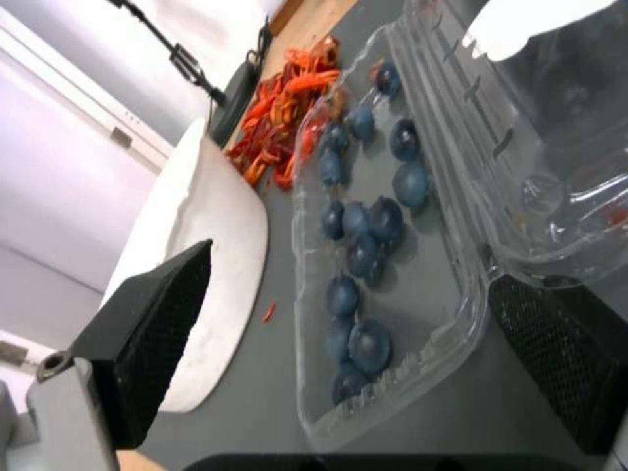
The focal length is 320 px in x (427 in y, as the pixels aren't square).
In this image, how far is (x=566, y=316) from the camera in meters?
0.077

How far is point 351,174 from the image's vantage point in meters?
0.246

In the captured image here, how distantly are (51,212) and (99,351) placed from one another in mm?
1026

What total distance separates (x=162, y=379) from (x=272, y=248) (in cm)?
22.3

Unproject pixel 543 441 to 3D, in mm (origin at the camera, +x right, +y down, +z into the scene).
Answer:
(78, 52, 106)

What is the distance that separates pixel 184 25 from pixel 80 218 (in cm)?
49.5

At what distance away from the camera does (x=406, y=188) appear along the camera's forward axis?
7.03 inches

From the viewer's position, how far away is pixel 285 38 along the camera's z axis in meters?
0.585

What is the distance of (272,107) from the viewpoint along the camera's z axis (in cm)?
37.0

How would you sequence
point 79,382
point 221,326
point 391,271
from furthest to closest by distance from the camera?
point 221,326 > point 391,271 > point 79,382

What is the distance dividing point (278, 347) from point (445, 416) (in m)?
0.136

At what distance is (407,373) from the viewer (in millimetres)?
139

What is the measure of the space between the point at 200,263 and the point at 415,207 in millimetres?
123

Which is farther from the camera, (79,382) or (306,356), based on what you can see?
(306,356)

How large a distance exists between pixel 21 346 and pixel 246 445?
25.43 inches

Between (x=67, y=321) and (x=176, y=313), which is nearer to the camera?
(x=176, y=313)

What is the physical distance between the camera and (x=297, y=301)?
0.764ft

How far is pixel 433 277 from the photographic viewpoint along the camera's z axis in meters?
0.159

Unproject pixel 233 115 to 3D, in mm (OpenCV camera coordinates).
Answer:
(-155, -178, 614)

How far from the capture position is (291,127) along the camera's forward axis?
34.2cm

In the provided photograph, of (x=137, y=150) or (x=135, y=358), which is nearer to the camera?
(x=135, y=358)

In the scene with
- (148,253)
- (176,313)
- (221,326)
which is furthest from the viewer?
(148,253)

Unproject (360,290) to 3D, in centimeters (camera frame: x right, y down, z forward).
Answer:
(2.8, 2.4, 19.0)
